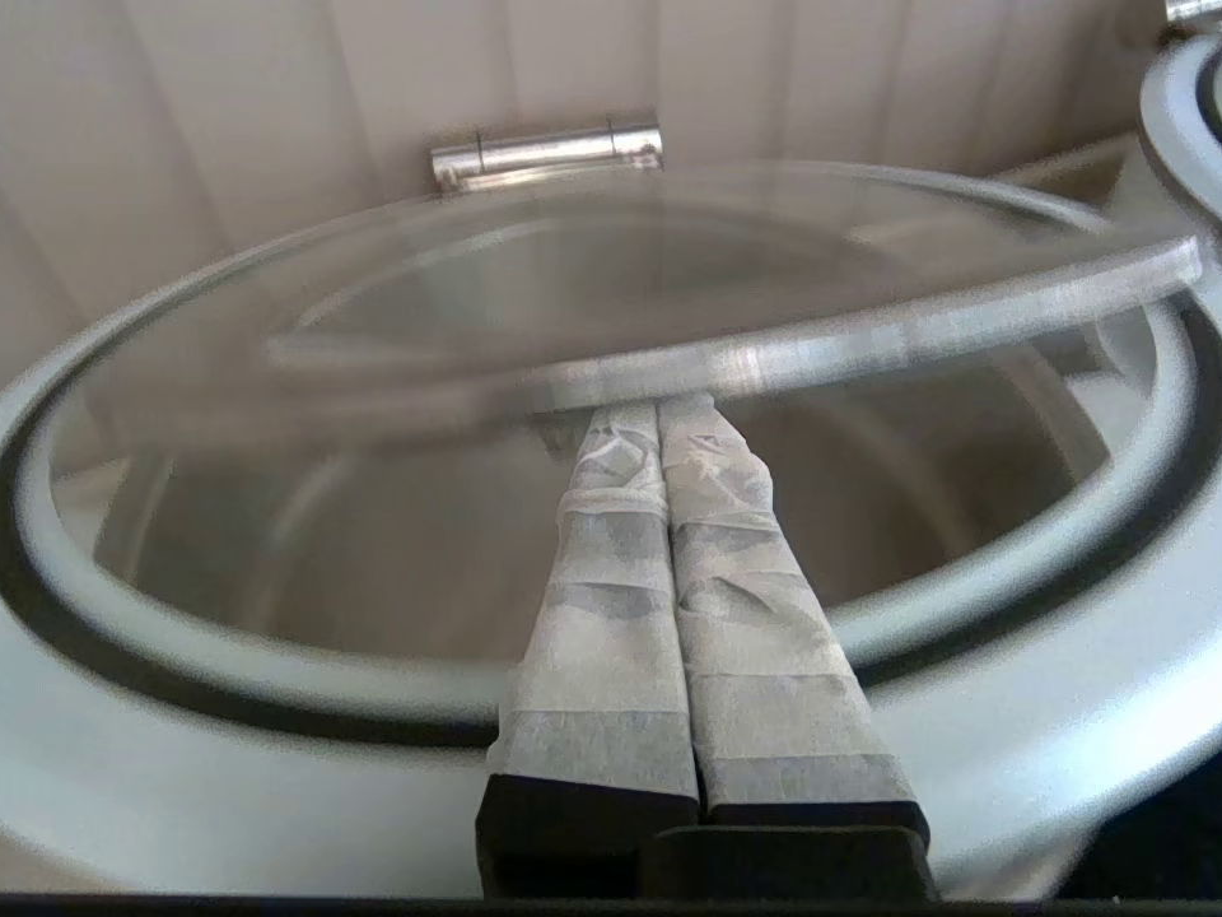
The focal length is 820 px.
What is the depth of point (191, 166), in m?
0.383
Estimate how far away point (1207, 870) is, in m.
0.295
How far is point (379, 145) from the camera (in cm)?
41.0
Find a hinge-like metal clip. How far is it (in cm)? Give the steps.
Position in the image: (546, 147)
Endpoints: (433, 170), (661, 139)
Apparent size = sqrt((661 - 433)^2 + (170 - 139)^2) = 230 px
True size: about 12.6 cm
Distance = focal length * true size / apparent size = 820 * 12.6 / 230 = 44.9 cm
